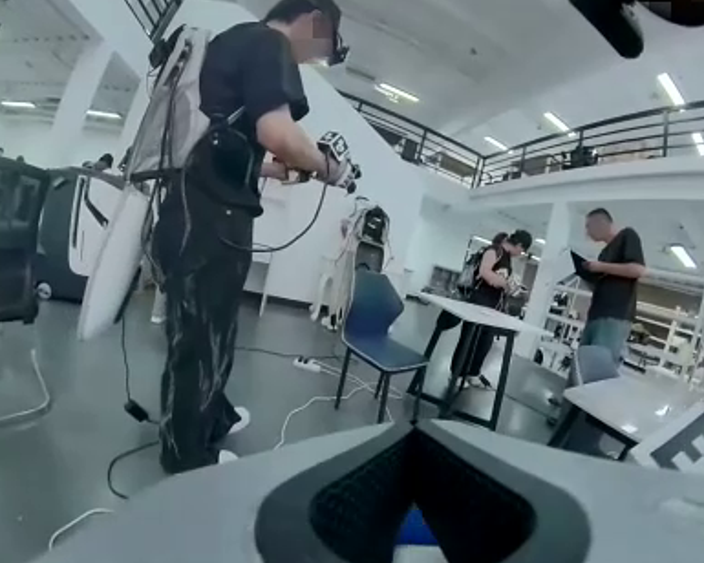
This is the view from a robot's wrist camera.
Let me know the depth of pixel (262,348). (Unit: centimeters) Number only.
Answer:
226.3
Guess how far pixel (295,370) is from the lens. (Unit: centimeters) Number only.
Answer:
200.8
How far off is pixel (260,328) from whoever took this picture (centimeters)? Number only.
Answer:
268.6
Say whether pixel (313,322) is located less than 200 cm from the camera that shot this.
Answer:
no
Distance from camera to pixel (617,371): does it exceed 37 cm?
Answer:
yes
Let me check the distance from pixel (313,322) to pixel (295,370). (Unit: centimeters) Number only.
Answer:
122.9
